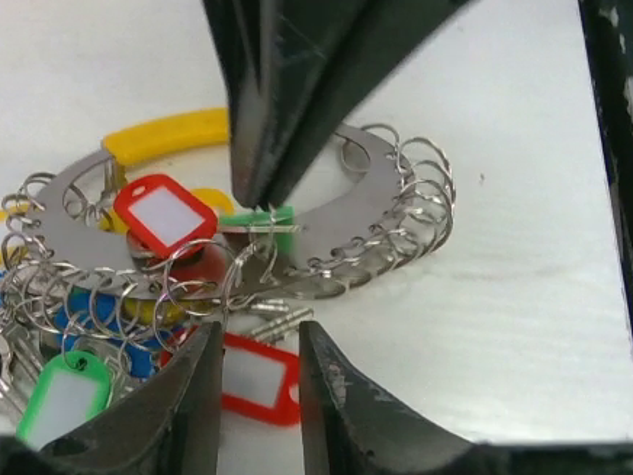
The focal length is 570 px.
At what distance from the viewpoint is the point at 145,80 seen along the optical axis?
9.52 inches

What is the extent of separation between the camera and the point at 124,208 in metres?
0.176

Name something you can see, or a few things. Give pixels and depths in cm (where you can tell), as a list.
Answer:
- flat metal keyring plate (376, 172)
- red rectangular tag (263, 379): 16.8 cm
- green tag (273, 218): 16.1 cm

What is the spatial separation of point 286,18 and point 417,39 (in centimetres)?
2.5

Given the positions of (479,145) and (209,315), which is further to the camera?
(479,145)

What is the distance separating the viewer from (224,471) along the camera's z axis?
0.154 meters

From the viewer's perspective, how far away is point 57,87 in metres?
0.240

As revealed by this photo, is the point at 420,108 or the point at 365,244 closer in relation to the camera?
the point at 365,244

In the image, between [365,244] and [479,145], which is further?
[479,145]

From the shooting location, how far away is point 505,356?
0.571 feet

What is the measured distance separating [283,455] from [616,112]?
0.183m

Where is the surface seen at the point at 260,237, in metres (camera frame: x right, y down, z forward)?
(-0.017, 0.000, 0.165)

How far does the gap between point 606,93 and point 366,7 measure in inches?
7.14

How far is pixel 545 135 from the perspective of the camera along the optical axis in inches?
8.81

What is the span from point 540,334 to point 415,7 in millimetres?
119

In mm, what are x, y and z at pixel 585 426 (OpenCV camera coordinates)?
(75, 53, 163)

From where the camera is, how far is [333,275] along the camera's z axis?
176 millimetres

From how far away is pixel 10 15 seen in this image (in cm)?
26.8
